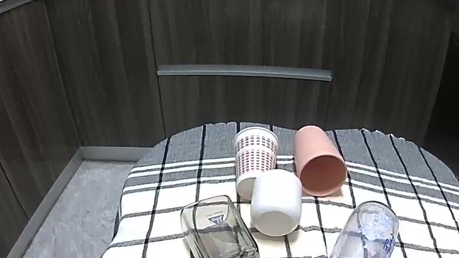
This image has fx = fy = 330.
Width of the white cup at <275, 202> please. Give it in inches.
2.6

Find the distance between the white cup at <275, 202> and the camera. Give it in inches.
15.4

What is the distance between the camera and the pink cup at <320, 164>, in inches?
18.8

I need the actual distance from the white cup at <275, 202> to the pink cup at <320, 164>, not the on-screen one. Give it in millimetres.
137

